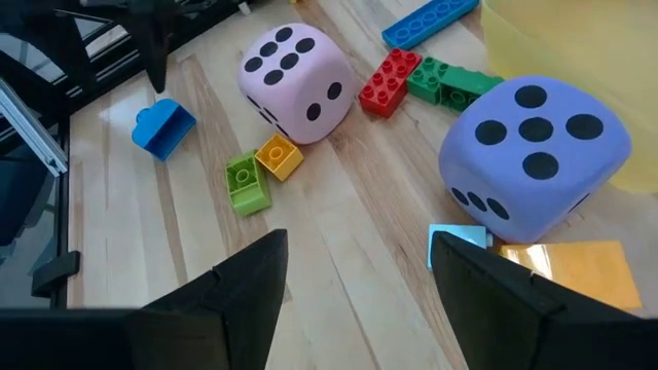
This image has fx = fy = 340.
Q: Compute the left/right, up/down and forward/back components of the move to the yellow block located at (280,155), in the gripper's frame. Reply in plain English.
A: Go 0.059 m to the left, 0.028 m down and 0.213 m forward.
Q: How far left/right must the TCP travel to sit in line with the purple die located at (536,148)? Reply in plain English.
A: 0.103 m to the right.
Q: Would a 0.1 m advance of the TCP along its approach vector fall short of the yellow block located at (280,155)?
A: Yes
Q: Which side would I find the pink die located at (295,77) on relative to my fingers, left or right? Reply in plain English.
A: Left, that's it.
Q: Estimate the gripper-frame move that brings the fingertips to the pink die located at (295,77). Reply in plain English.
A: The hand-frame displacement from the fingertips to the pink die located at (295,77) is 0.039 m to the left, 0.044 m up and 0.186 m forward.
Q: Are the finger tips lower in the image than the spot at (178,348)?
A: No.
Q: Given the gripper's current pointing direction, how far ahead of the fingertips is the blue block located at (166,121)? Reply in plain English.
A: Approx. 0.275 m.
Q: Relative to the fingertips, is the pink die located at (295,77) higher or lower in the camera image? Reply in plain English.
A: The pink die located at (295,77) is higher in the camera image.
